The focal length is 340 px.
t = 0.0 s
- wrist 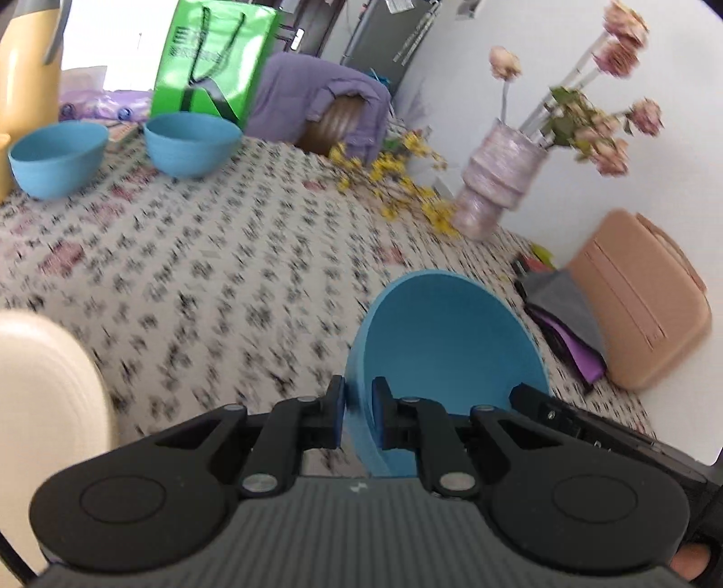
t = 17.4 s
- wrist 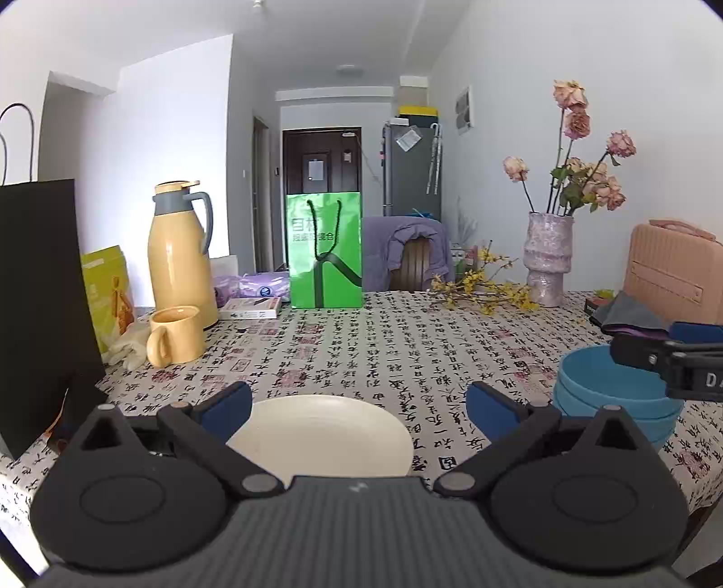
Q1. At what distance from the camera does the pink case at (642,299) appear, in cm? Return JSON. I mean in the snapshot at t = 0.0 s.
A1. {"estimate_cm": 43.5}

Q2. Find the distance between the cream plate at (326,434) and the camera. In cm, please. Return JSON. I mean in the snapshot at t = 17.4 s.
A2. {"estimate_cm": 35.1}

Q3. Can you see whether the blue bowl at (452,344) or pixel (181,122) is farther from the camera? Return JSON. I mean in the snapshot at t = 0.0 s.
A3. {"estimate": "pixel (181,122)"}

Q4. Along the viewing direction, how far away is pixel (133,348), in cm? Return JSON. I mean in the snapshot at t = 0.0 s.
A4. {"estimate_cm": 22.1}

